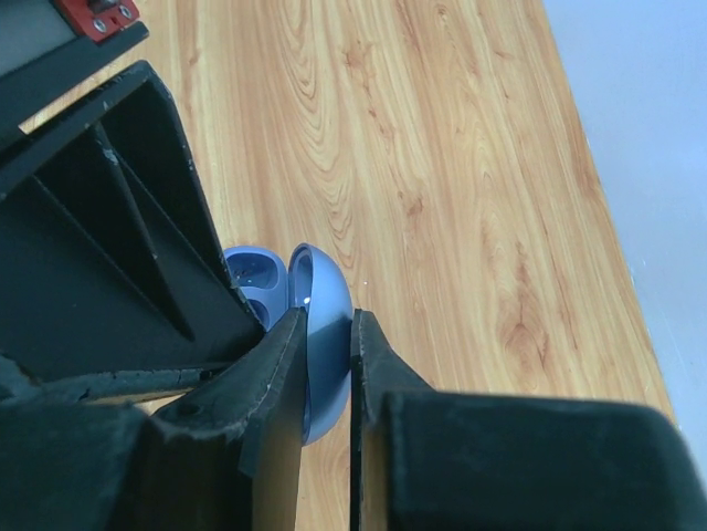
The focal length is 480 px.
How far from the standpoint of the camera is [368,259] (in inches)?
18.13

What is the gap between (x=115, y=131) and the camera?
92 millimetres

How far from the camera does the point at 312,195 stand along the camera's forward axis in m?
0.464

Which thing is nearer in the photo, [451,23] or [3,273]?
[3,273]

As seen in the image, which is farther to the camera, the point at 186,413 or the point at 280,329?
the point at 280,329

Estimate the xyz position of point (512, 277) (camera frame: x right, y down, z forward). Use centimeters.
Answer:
(16.4, 1.2, 49.6)

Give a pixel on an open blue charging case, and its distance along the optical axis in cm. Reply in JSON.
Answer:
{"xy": [322, 298], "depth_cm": 14.2}

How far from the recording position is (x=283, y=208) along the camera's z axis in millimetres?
452

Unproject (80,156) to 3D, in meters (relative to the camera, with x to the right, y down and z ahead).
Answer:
(-0.045, -0.018, 0.076)

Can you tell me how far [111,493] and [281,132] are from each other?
46.7 cm

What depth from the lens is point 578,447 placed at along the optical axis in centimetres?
3.2

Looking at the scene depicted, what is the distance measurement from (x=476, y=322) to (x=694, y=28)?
1.116 feet

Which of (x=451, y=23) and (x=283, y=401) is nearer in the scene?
(x=283, y=401)

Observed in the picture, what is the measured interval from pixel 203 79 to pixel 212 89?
1.4cm

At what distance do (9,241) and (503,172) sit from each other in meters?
0.520

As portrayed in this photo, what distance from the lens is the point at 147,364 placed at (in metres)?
0.092

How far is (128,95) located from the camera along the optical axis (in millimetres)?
89

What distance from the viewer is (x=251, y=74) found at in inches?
19.07
